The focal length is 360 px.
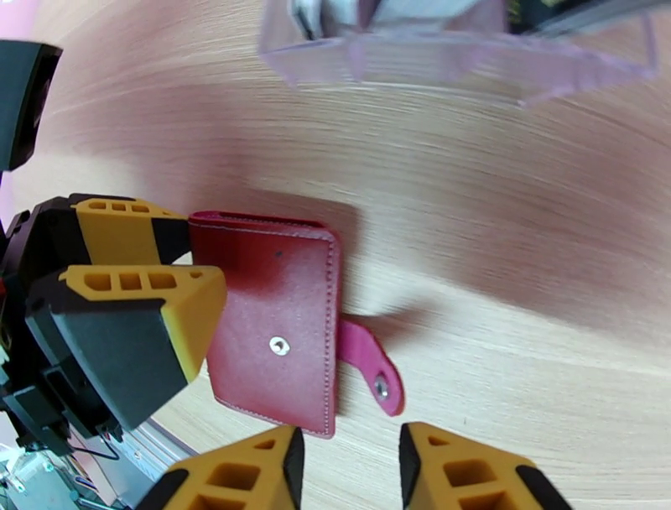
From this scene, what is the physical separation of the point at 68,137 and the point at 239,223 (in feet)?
0.78

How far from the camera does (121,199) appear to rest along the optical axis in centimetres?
15.0

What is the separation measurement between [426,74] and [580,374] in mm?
132

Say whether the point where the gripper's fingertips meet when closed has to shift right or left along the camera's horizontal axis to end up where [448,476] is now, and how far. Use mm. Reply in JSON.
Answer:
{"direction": "right", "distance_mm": 22}

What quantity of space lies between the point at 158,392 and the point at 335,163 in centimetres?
10.8

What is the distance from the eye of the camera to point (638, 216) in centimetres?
9.2

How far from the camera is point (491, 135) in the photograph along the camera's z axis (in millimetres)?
109

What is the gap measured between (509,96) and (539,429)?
13.9 centimetres

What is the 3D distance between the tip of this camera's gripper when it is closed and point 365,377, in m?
0.06

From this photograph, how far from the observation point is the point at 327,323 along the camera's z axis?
0.14m

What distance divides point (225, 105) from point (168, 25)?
81 millimetres

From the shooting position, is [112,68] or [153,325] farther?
[112,68]

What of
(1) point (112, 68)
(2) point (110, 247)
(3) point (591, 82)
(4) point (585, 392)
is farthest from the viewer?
(1) point (112, 68)

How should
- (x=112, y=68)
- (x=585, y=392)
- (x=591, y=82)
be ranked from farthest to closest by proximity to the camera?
(x=112, y=68), (x=585, y=392), (x=591, y=82)

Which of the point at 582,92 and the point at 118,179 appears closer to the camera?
the point at 582,92

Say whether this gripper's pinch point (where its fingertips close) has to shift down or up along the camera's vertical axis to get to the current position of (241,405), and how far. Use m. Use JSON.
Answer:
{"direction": "down", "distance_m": 0.029}

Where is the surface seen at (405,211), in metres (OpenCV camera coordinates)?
(0.021, -0.019, 0.129)

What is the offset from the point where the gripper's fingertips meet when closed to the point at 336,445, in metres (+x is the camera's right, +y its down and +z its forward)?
(-0.008, 0.052, 0.088)

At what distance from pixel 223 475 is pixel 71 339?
0.06 m

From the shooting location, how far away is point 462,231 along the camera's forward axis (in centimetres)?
12.2

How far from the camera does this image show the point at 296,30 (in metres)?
0.12

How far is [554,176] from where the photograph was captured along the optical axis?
0.10 m

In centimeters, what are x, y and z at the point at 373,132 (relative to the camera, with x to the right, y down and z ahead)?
(1.0, -4.9, 12.5)

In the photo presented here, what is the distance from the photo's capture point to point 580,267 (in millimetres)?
107

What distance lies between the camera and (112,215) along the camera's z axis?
0.13 metres

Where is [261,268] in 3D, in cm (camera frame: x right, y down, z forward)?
(-3.6, 0.2, 14.5)

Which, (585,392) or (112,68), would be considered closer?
(585,392)
